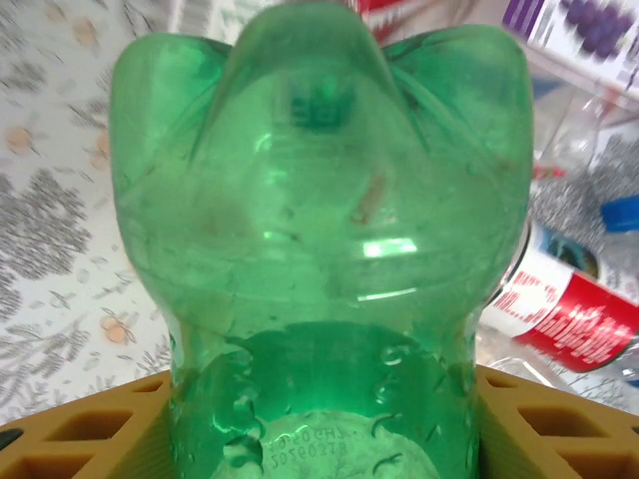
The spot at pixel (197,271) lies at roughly 7.1 cm from the camera.
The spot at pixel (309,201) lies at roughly 6.8 cm from the camera.
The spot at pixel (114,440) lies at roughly 6.1 cm from the camera.
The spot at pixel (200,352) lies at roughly 7.1 cm from the camera.
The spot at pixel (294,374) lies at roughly 6.7 cm from the camera.
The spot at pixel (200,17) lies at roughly 18.5 cm from the camera.
